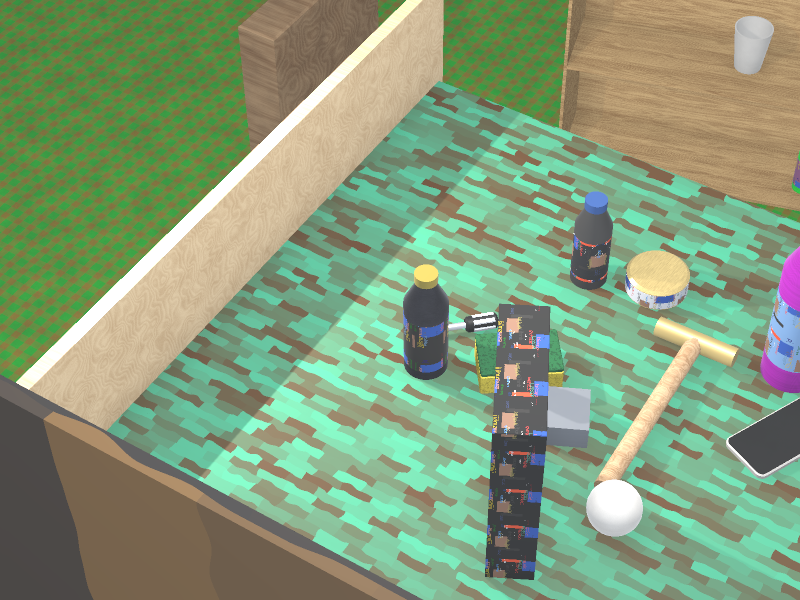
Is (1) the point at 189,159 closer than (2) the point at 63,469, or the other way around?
(2) the point at 63,469

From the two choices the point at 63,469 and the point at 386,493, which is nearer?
the point at 63,469

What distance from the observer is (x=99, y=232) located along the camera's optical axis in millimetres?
3602

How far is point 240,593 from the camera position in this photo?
4.917 feet

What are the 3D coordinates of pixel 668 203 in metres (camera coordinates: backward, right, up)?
(-2.332, 0.384, 0.138)

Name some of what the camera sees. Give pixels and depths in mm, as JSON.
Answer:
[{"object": "box", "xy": [518, 440], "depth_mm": 1713}, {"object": "bottle", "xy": [591, 243], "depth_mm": 2153}]

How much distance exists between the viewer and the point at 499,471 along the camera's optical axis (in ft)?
5.759

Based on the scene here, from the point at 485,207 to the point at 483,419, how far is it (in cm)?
38.6

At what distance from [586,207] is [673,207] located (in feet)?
0.804

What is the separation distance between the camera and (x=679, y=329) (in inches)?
83.96

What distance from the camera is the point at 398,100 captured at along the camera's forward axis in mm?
2424

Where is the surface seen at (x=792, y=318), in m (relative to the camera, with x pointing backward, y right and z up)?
(-1.999, 0.481, -0.023)

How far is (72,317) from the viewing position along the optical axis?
343.1 centimetres

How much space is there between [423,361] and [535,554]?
331 mm

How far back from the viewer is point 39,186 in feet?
12.156

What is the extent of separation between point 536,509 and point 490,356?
0.328 metres

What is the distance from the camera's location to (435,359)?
2.087 metres

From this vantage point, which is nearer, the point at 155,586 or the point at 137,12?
the point at 155,586
